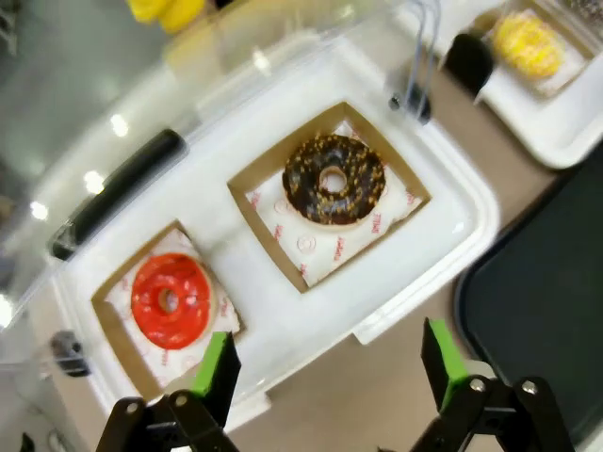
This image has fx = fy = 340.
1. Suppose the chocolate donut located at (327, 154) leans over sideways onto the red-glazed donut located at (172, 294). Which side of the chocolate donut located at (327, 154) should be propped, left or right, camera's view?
left
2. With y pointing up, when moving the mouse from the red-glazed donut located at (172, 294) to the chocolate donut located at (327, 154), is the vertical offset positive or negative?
positive
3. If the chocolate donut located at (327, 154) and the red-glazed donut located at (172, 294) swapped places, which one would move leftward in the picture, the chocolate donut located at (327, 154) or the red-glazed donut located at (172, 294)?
the chocolate donut
